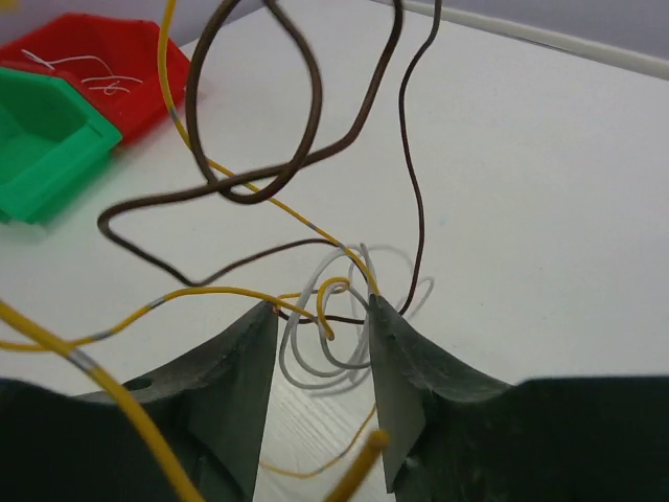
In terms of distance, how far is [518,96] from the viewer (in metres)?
0.405

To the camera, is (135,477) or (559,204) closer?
(135,477)

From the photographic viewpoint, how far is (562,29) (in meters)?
0.478

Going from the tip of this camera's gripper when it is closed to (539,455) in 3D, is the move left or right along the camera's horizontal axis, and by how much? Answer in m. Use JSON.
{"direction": "right", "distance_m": 0.021}

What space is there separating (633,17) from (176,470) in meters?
0.563

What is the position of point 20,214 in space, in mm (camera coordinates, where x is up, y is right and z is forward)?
(32, -261, 336)

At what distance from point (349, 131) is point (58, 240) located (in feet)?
0.906

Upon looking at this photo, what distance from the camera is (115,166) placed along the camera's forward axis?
0.410 m

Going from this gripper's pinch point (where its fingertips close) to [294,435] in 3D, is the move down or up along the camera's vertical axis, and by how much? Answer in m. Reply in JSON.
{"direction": "down", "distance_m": 0.082}

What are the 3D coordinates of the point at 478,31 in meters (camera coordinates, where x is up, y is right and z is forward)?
(0.272, 0.173, 0.500)

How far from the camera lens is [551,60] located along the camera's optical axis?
1.447 feet

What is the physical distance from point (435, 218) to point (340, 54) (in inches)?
11.50

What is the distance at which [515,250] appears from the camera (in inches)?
11.41

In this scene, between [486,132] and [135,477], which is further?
[486,132]

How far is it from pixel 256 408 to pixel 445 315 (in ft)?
0.598

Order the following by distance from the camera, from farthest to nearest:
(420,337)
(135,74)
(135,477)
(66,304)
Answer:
(135,74), (66,304), (420,337), (135,477)

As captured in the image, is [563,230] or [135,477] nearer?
[135,477]

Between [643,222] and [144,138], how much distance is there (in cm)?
45.8

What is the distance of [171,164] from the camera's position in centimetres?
40.0

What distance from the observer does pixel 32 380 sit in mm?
269

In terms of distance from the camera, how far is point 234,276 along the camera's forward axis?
0.304m

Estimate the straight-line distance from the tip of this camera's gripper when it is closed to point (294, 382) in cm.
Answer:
11.7

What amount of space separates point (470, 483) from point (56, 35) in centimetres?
61.0

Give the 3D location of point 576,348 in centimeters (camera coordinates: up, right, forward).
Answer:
(-5.6, 14.1, 24.1)

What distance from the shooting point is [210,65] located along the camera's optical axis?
526 mm

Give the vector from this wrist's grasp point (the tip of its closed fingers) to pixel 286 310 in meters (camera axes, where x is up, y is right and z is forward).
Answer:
(-0.019, -0.028, 0.131)

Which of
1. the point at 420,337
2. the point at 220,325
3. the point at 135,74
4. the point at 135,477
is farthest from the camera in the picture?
the point at 135,74
